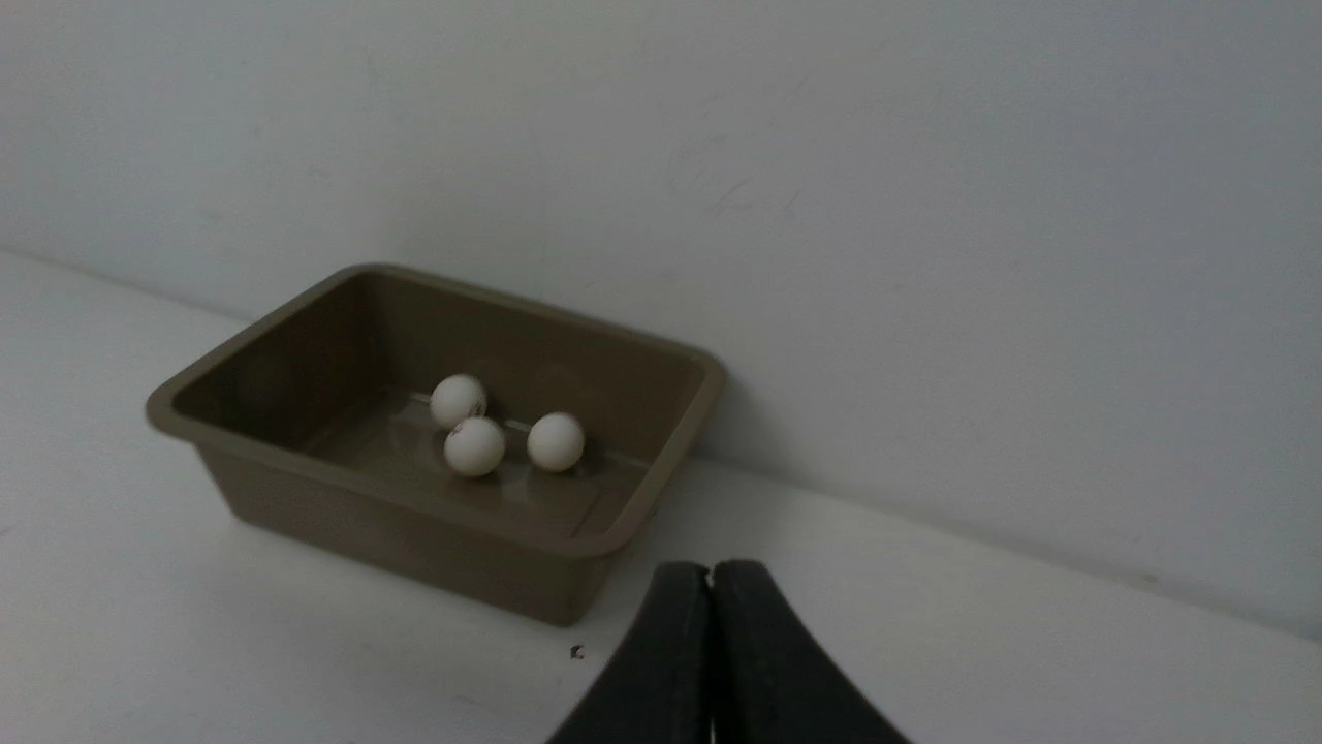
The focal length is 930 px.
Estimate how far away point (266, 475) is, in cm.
54.9
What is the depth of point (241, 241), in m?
0.767
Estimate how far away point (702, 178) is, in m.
0.610
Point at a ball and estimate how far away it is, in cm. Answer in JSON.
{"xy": [558, 430], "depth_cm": 66.2}
